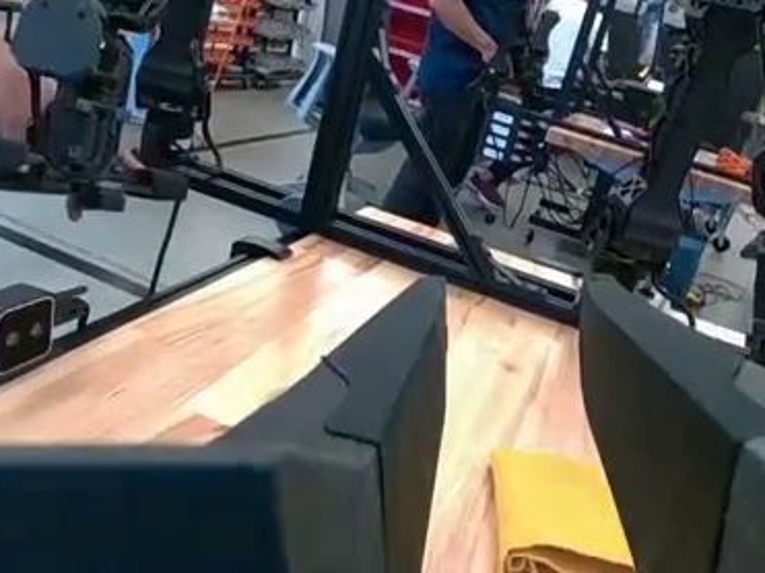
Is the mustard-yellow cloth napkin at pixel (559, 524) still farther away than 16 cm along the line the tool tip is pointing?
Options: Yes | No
Yes
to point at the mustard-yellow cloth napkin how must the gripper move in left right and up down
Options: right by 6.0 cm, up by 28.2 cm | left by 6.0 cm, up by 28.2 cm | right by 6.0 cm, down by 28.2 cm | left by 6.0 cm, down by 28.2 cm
right by 6.0 cm, down by 28.2 cm
